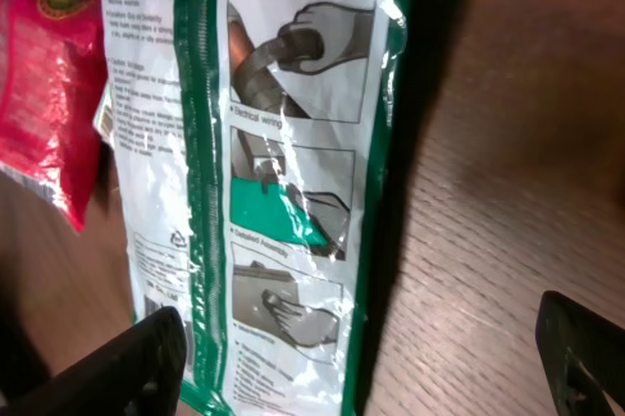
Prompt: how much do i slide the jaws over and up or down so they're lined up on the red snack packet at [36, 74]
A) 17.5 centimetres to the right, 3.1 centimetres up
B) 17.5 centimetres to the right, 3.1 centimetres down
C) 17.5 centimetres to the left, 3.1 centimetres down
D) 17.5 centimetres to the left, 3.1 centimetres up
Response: D) 17.5 centimetres to the left, 3.1 centimetres up

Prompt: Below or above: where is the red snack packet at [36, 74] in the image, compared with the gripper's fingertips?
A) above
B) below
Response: A) above

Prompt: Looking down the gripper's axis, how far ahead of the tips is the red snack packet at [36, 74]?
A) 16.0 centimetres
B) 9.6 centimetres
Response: A) 16.0 centimetres

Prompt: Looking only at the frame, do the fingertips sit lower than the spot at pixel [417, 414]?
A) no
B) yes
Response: A) no

